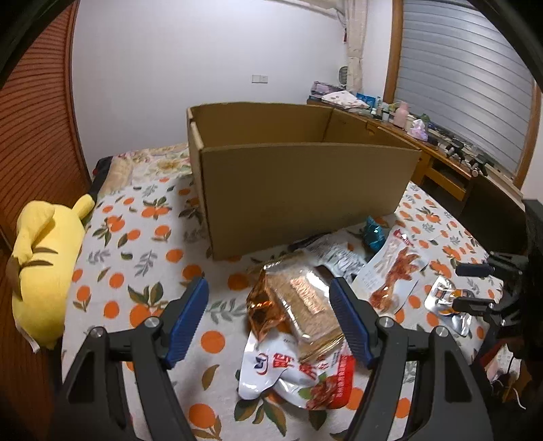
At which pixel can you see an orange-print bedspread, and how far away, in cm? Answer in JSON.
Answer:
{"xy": [142, 258], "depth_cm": 20.5}

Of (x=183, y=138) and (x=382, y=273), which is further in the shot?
(x=183, y=138)

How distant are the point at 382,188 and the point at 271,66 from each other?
2096 millimetres

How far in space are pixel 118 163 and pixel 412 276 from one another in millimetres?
1134

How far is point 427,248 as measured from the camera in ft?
0.839

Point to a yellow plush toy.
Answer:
(40, 264)

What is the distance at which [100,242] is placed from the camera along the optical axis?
8.28 inches

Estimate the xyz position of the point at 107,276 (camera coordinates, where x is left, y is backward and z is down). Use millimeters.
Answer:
(184, -177, 57)

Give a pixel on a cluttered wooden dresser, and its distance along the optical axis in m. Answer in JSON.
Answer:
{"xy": [437, 159], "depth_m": 1.008}

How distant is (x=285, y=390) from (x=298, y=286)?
91mm

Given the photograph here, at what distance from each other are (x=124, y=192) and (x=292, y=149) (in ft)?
1.030

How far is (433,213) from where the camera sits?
1.108 feet

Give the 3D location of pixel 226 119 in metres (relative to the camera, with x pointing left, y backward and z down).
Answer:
(0.076, -0.329, -0.188)

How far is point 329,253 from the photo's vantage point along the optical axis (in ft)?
0.699

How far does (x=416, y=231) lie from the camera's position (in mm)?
287

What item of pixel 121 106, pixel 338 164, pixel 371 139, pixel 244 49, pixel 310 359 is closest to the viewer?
pixel 310 359

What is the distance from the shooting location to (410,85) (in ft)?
4.134

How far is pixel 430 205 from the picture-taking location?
0.362m

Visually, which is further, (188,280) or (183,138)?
(183,138)

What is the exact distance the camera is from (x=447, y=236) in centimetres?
28.5
